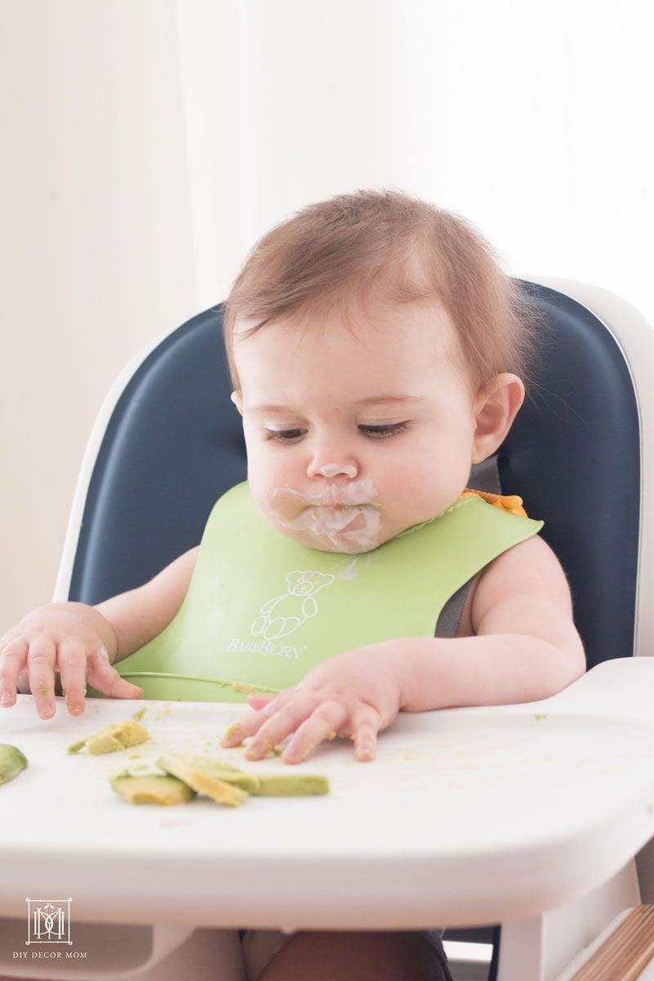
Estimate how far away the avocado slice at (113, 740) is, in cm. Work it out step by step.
Endpoints: (68, 753), (146, 728)
Real size ≈ 3.1 cm
Size in pixels = √((146 − 68)² + (753 − 728)²) = 82 px
Focal length ≈ 2380 px
Distance from the camera = focal length × real size / size in pixels = 2380 × 3.1 / 82 = 90.0 cm
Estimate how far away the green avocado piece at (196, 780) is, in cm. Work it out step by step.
Endpoints: (157, 760), (243, 803)
Real size ≈ 3.3 cm
Size in pixels = √((243 − 157)² + (803 − 760)²) = 96 px
Distance from the camera = focal length × real size / size in pixels = 2380 × 3.3 / 96 = 81.8 cm
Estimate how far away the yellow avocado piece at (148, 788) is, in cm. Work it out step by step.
Endpoints: (113, 790), (192, 790)
Real size ≈ 2.7 cm
Size in pixels = 192 − 113 = 79 px
Distance from the camera = focal length × real size / size in pixels = 2380 × 2.7 / 79 = 81.3 cm
